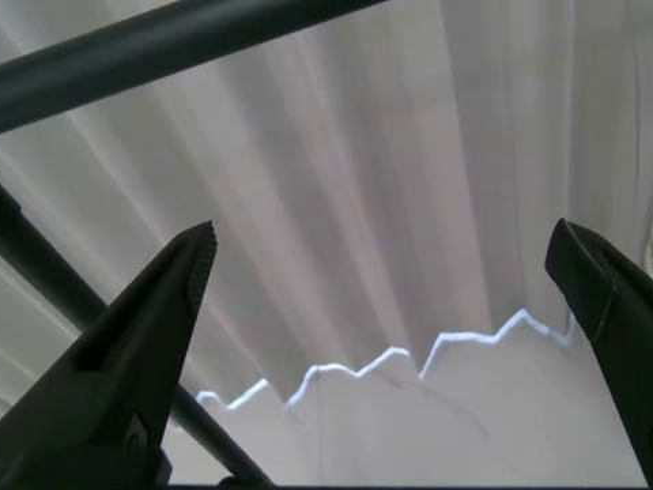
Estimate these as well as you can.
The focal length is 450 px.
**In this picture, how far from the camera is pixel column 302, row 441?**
123 centimetres or so.

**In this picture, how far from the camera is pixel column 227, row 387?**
136 centimetres or so.

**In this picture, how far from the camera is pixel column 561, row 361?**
116 centimetres or so.

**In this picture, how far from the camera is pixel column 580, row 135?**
88 centimetres or so.

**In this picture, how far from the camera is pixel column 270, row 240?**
103 centimetres or so.

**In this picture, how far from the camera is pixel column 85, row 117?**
79 centimetres or so.

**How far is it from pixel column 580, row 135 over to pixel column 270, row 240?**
About 70 centimetres apart.

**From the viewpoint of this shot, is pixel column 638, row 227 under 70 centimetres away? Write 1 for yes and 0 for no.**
0

